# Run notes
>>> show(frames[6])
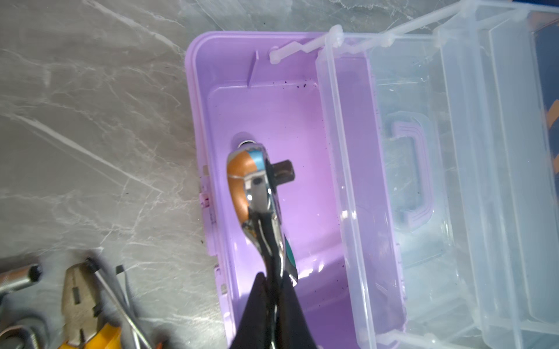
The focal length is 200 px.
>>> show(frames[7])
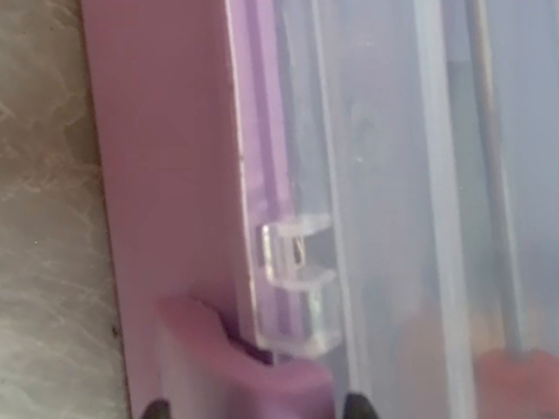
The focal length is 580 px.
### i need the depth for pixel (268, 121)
0.100 metres

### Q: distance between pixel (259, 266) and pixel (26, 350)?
0.078 metres

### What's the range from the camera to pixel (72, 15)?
0.146 metres

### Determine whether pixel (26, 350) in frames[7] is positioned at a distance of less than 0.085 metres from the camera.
no

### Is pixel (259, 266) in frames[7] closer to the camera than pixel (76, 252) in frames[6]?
yes

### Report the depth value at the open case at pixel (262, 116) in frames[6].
0.221 metres

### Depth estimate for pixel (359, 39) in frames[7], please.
0.096 metres

